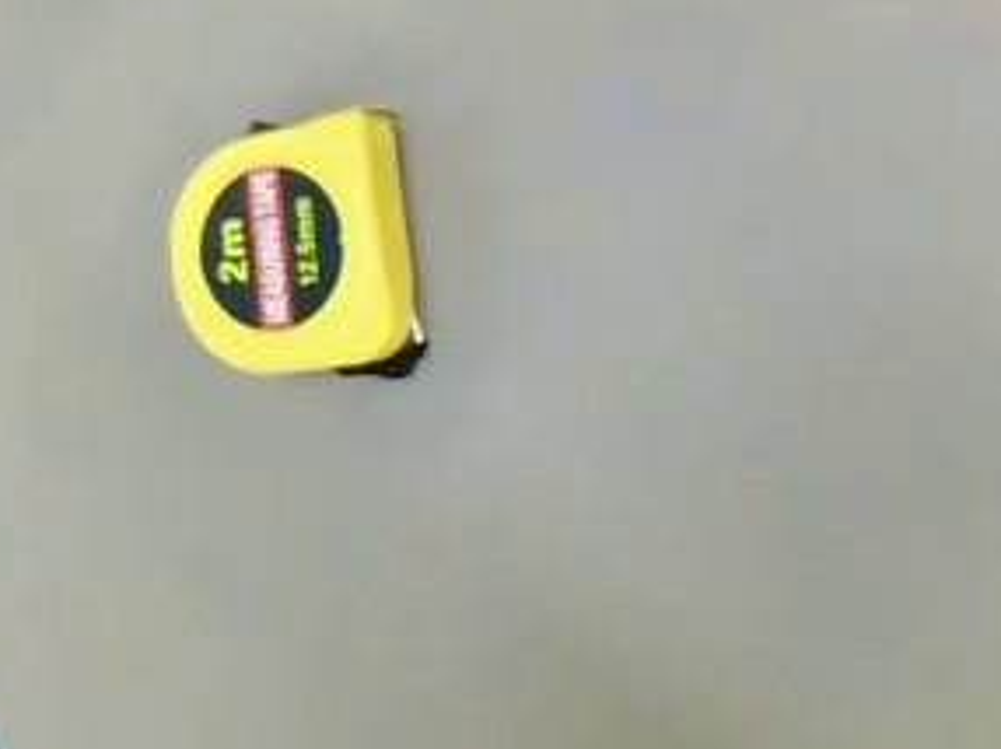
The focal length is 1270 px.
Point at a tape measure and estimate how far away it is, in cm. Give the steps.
Position in the image: (288, 239)
Edge pixels: (276, 128), (305, 368)
Apparent size = √((305 - 276)² + (368 - 128)²) = 242 px
Physical size ≈ 5.7 cm
Distance from the camera = focal length × physical size / apparent size = 1270 × 5.7 / 242 = 29.9 cm
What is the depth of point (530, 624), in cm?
31.0
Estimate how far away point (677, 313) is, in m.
0.29
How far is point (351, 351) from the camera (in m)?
0.29
